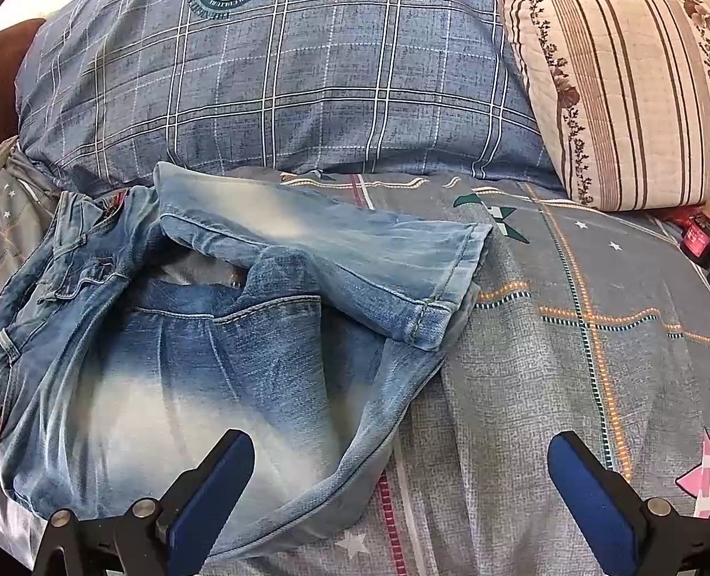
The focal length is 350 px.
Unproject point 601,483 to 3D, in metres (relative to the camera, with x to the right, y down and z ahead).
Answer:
(0.064, 0.051, 0.065)

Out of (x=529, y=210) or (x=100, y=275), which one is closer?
(x=100, y=275)

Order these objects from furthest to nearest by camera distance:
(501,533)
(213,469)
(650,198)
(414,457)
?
(650,198)
(414,457)
(501,533)
(213,469)

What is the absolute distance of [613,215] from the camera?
0.42 meters

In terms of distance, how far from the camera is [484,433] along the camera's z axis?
0.18 m

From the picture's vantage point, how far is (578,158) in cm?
37.4

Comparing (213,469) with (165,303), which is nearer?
(213,469)

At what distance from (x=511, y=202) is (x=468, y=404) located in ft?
1.06

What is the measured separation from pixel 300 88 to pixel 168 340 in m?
0.40

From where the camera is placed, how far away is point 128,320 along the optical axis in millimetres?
252

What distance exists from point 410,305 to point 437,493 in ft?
0.35

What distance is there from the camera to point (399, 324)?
19.0 cm

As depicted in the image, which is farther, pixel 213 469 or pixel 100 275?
pixel 100 275

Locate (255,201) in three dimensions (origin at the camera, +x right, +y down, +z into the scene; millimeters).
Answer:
(-87, -76, 293)

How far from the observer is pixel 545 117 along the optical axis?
14.46 inches

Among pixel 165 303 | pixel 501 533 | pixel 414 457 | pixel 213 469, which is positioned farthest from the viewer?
pixel 165 303

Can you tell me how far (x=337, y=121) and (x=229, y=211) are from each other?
291 millimetres

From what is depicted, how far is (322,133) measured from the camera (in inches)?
19.40

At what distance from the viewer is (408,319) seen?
18.9 cm

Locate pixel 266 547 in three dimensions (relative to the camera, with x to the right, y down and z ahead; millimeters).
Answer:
(-49, 125, 134)

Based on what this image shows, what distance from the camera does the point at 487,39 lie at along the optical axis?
396 millimetres

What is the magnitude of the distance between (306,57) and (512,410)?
0.52 meters

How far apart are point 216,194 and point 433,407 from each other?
0.788ft
